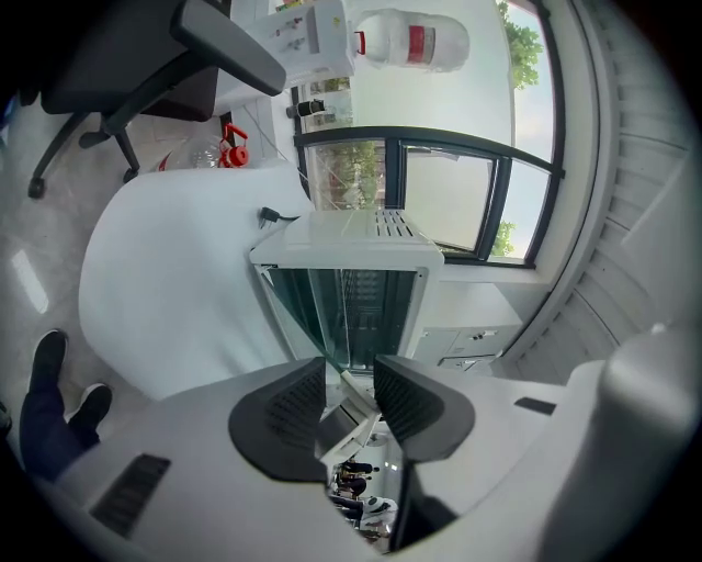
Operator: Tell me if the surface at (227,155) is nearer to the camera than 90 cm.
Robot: Yes.
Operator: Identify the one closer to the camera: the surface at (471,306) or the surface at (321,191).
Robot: surface at (471,306)
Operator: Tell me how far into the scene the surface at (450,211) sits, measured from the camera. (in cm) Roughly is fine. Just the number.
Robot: 124
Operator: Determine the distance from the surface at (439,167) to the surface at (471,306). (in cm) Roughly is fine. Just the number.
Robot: 108
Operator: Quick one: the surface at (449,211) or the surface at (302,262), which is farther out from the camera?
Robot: surface at (449,211)
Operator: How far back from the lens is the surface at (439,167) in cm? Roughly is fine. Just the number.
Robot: 108
